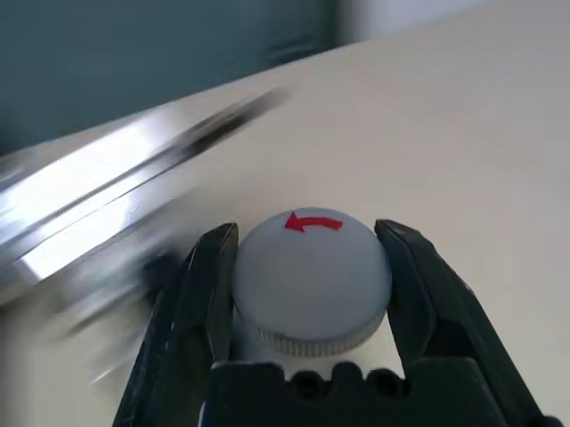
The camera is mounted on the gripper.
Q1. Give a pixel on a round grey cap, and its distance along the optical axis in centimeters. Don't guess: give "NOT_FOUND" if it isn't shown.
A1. (311,271), 10.4cm

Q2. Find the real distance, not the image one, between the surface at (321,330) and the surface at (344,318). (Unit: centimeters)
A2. The surface at (321,330) and the surface at (344,318) are 0.7cm apart.

